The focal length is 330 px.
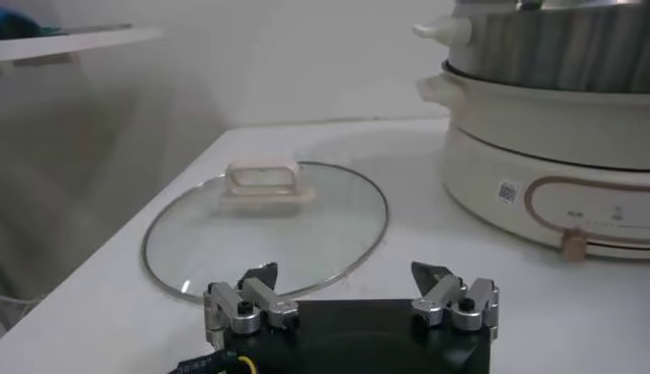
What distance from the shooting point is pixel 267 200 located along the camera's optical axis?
38.6 centimetres

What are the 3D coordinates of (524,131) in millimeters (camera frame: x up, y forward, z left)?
(50, 283, -168)

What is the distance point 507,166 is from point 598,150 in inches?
2.66

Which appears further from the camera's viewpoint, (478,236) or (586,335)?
(478,236)

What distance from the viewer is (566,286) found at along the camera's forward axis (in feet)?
0.91

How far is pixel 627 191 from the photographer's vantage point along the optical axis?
255mm

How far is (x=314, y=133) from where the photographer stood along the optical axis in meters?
0.66

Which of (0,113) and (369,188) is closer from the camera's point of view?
(369,188)

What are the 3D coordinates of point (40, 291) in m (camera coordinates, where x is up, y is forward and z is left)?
(-0.314, 1.030, 0.898)

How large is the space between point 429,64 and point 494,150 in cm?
39.9

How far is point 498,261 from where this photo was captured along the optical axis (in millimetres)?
309

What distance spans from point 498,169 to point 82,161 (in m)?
0.91

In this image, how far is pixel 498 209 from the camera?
12.89 inches

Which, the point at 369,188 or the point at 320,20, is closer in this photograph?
the point at 369,188

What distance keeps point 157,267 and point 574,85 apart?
0.40m

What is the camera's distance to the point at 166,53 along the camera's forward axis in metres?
0.68

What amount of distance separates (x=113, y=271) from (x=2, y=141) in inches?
29.53

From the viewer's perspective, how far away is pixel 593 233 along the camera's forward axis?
0.28 m

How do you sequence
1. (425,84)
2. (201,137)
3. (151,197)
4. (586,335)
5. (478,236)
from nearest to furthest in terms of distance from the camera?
(586,335)
(478,236)
(425,84)
(201,137)
(151,197)

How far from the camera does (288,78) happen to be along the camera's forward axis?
0.68 m

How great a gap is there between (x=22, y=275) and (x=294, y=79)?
1.03 metres

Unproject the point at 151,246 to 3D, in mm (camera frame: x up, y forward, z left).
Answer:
(-63, 370, 197)

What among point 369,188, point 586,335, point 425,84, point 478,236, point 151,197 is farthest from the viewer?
point 151,197
